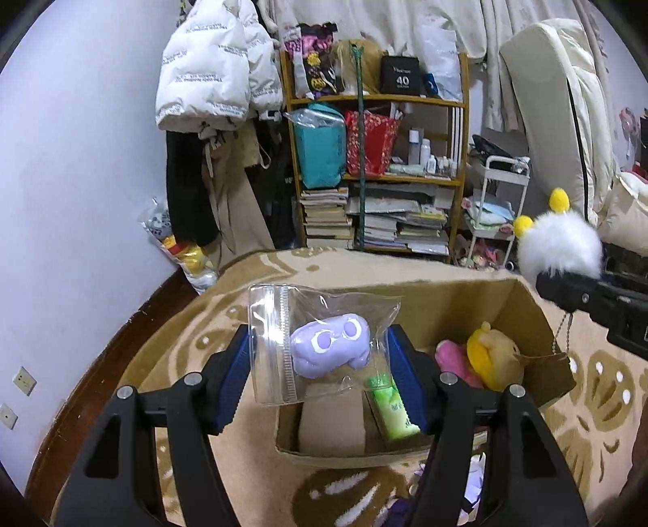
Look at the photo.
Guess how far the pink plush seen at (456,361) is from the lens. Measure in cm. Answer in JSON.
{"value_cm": 21.3}
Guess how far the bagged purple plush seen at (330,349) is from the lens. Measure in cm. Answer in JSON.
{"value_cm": 10.6}
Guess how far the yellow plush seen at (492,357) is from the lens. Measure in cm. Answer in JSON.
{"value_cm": 17.0}
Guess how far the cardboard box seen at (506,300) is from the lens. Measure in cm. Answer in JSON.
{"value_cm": 22.5}
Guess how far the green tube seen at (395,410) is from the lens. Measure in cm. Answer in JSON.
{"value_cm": 19.6}
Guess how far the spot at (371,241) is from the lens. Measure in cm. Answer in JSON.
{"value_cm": 106.9}
